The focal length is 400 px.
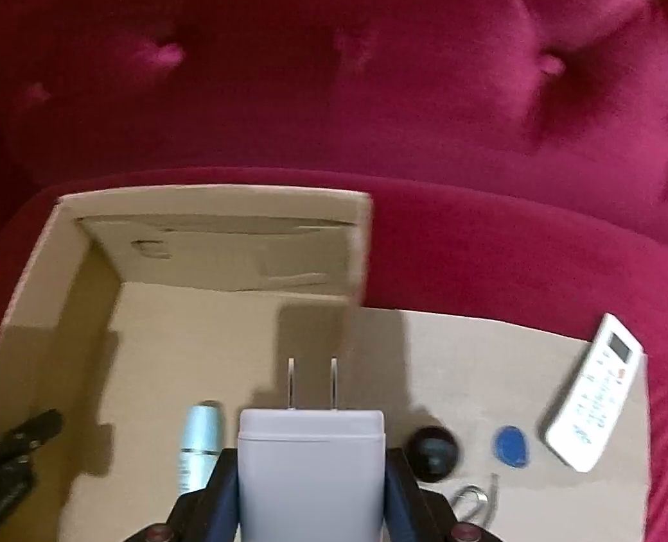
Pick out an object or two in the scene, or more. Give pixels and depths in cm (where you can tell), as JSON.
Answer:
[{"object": "blue tag", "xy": [511, 446], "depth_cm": 24.1}, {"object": "ring", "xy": [474, 499]}, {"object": "remote", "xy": [595, 394], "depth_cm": 24.1}, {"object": "box", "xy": [89, 362], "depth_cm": 27.0}, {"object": "white charger", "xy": [311, 493], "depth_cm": 8.9}]

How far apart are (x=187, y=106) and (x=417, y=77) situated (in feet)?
0.745

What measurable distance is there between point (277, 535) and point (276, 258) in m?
0.206

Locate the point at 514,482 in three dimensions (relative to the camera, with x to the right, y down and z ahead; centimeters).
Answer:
(13.2, 14.2, 23.0)

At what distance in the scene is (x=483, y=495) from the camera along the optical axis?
0.746 feet

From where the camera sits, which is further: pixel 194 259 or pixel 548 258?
pixel 548 258

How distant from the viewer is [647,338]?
0.285 meters

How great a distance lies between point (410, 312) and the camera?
11.73 inches

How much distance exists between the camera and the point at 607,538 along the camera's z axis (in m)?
0.198

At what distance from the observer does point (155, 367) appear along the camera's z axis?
0.925 feet

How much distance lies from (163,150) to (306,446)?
0.416m

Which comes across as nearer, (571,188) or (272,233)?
(272,233)

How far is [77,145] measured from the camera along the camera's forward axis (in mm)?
406

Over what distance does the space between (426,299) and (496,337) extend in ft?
0.207

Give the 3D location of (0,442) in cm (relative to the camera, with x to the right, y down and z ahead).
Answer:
(-20.8, 9.4, 16.3)

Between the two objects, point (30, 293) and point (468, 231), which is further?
point (468, 231)

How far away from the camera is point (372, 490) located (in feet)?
0.298

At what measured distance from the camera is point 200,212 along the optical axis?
237 mm
